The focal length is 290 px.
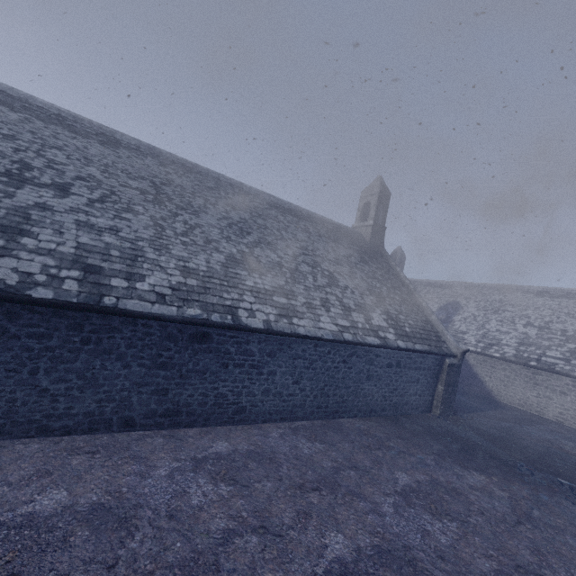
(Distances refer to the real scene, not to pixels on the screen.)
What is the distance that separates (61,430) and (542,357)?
24.4m

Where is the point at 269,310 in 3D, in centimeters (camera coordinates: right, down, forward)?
(-58, 72, 902)

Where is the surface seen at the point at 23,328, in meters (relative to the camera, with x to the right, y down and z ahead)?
(-5.26, 0.82, 5.73)

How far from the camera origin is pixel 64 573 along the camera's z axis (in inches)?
140

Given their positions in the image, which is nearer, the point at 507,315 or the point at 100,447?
the point at 100,447

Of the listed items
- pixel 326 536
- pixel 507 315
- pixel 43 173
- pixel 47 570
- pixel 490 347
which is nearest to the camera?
pixel 47 570

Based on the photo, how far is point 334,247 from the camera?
1493 centimetres

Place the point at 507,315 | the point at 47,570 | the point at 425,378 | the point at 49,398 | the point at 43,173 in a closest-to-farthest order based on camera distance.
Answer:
the point at 47,570 < the point at 49,398 < the point at 43,173 < the point at 425,378 < the point at 507,315

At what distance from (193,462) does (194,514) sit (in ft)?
4.79

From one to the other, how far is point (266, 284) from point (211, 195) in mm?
5157

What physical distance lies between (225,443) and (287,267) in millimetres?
6374

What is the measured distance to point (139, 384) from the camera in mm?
6914

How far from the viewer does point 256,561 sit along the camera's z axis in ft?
14.0

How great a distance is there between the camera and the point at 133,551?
13.2 feet

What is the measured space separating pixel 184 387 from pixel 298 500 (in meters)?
3.76

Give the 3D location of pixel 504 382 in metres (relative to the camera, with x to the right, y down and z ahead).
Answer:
(14.59, 6.34, 19.41)

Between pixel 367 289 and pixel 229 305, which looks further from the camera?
pixel 367 289

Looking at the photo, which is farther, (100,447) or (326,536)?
(100,447)

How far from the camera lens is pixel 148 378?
7.00m

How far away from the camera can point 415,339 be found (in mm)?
12789

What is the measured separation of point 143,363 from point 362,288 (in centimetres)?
970

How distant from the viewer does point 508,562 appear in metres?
5.24

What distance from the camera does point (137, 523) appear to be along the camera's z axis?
4.47 metres
